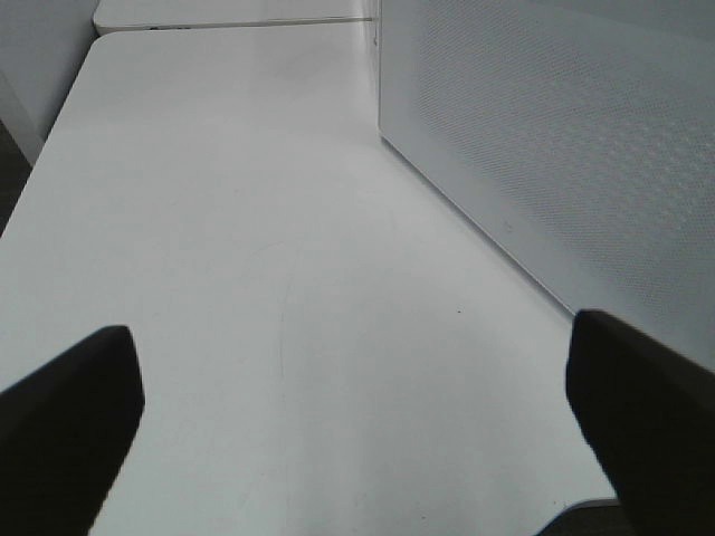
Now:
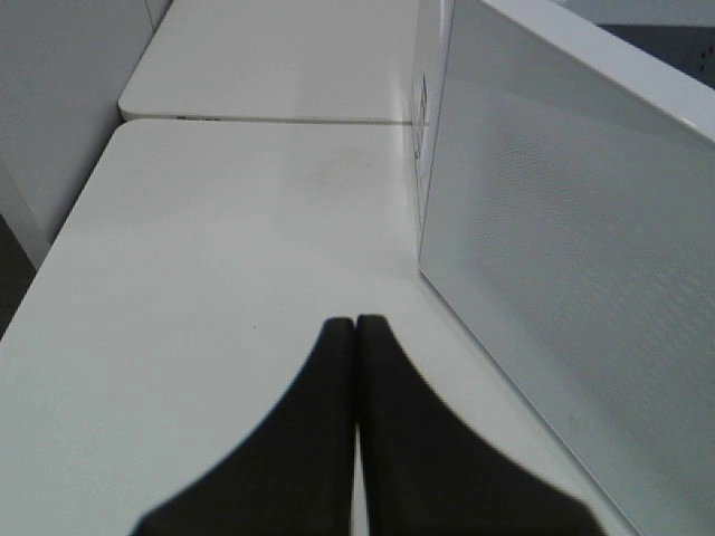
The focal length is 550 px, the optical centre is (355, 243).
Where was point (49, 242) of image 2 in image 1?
[43, 139]
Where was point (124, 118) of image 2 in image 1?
[99, 33]
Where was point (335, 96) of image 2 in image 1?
[298, 0]
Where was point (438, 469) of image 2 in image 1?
on the gripper
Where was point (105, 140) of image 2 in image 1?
[84, 53]
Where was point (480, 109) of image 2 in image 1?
out of view
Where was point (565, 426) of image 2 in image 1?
[504, 240]
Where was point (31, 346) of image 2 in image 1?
[40, 221]
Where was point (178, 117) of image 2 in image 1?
[151, 28]
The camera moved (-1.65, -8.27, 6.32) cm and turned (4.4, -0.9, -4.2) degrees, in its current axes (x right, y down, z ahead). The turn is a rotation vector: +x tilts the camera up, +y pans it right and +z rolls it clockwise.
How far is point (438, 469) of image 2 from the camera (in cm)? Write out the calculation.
Match in image 1: it moves with the camera, so can't triangulate
Depth ≈ 6.6 cm
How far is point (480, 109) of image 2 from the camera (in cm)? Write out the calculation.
Match in image 1: out of view, so can't triangulate
Depth ≈ 33.2 cm
